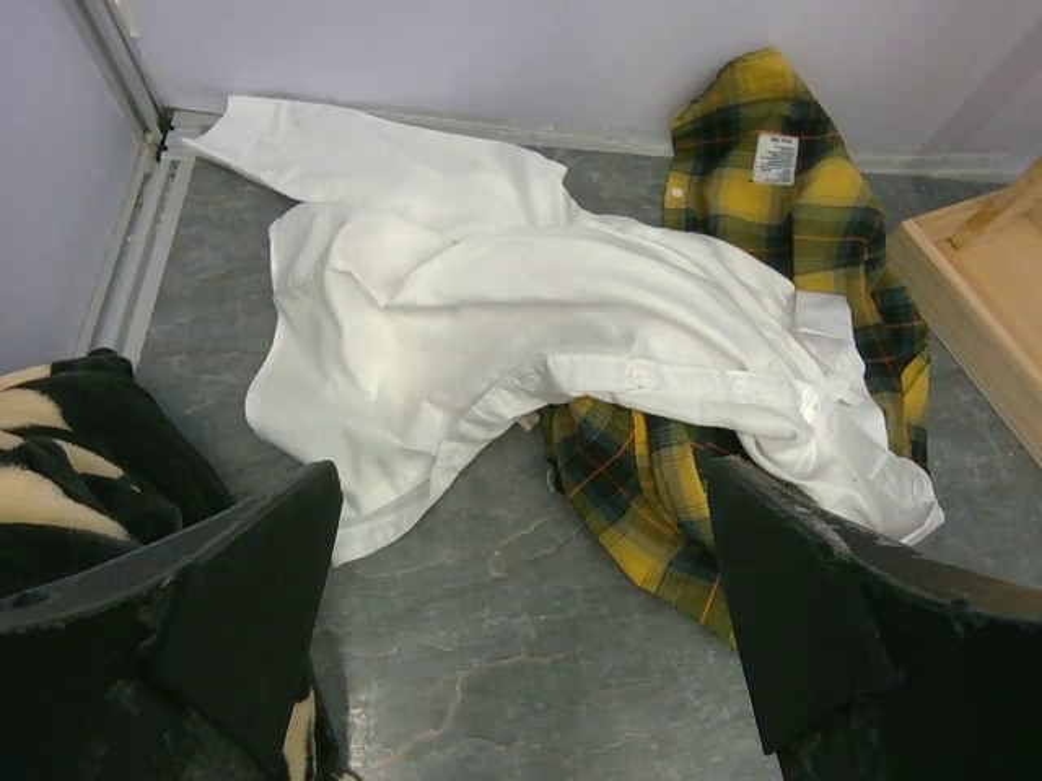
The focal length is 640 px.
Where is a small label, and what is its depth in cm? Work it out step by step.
Position in the image: (775, 150)
Edges: (773, 184), (778, 136)
Apparent size = √((778 - 773)² + (184 - 136)²) = 48 px
Physical size ≈ 4.8 cm
Depth = focal length · physical size / apparent size = 640 · 4.8 / 48 = 64.0 cm
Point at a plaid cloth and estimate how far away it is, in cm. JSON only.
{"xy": [630, 471], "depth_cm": 46.6}
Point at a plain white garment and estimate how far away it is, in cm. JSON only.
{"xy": [453, 300], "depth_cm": 49.4}
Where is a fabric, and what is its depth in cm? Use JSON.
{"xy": [103, 479], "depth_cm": 31.4}
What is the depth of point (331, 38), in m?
0.604
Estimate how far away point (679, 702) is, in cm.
46.0
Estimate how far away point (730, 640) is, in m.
0.459
